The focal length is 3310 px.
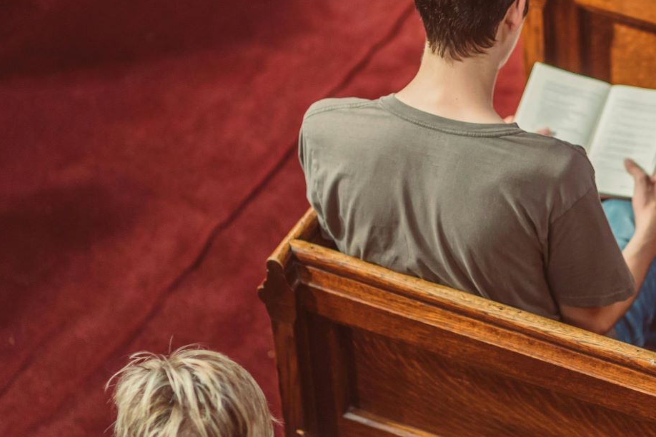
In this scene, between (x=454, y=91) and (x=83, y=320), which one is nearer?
(x=454, y=91)

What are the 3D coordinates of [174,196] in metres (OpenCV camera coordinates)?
(-0.35, -0.05, 7.52)

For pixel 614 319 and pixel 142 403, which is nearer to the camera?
pixel 142 403

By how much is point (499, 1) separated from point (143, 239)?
2933 millimetres

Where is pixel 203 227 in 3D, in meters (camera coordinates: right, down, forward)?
(-0.28, 0.02, 7.38)

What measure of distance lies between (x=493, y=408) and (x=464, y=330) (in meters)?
0.34

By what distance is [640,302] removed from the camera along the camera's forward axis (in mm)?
5727

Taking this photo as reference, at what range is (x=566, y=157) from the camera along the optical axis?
14.7 ft

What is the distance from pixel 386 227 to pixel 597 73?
1633 mm

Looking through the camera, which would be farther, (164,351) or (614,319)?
(164,351)

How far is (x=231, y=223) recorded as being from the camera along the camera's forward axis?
24.3 ft

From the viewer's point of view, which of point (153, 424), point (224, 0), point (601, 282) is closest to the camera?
point (153, 424)

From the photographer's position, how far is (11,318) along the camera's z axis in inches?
277

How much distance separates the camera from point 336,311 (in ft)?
16.7

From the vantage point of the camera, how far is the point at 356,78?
804 cm

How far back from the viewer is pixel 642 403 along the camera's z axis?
4.75 metres

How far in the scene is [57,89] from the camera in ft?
26.3

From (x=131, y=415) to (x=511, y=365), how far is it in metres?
0.97

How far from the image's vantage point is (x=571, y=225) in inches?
181

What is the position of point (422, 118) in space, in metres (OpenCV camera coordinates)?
(0.13, -0.14, 4.55)

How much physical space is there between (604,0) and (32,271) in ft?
5.80

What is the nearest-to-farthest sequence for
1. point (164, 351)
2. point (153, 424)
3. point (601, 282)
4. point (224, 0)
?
1. point (153, 424)
2. point (601, 282)
3. point (164, 351)
4. point (224, 0)

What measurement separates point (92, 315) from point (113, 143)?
0.81 meters
